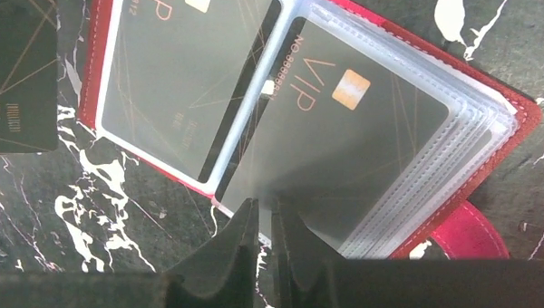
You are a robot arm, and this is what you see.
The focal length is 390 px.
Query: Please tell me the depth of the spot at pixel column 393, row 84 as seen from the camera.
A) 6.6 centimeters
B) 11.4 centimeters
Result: B
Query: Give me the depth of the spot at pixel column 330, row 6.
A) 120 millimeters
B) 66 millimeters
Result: A
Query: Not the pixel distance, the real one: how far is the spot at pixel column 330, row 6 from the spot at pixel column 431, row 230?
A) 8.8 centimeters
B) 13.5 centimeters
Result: A
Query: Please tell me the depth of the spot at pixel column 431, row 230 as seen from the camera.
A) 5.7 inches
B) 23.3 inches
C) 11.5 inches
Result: A
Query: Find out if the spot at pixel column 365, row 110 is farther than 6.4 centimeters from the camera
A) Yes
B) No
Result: A
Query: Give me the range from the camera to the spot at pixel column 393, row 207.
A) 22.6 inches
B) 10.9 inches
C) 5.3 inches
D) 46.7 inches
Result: C
